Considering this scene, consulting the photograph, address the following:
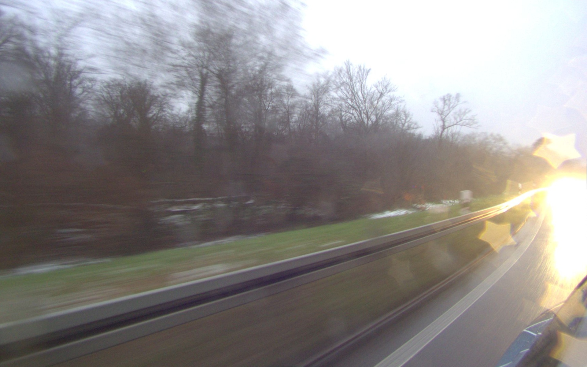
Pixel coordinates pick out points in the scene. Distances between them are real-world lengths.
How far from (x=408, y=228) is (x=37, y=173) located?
9681mm

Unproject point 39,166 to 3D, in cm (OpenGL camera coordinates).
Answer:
(-715, 37, -868)

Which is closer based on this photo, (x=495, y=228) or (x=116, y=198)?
(x=116, y=198)

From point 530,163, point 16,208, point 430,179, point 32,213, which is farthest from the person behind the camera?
point 530,163

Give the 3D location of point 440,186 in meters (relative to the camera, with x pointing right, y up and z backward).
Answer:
(13.66, -0.54, -27.50)

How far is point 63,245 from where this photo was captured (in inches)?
320

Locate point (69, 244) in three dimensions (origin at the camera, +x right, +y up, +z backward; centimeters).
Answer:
(-621, -176, -857)

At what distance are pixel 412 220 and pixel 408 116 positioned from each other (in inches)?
2721

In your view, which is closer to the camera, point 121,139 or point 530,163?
point 121,139

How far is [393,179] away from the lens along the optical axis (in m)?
22.9

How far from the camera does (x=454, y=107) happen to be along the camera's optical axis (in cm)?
6141

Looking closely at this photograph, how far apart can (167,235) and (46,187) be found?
3.33m

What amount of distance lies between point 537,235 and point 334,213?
8150mm

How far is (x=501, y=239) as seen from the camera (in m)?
7.25

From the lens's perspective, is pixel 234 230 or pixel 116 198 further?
pixel 234 230

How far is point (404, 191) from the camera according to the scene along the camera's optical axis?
64.6 feet

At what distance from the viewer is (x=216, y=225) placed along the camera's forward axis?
10012 mm

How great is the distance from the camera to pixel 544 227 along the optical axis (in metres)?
9.60

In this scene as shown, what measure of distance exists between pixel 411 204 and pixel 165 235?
1684 cm

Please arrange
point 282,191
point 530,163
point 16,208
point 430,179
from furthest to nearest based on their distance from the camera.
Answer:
1. point 530,163
2. point 430,179
3. point 282,191
4. point 16,208

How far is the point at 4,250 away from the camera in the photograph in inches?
269

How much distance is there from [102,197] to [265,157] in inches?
365

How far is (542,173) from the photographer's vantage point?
3840 cm
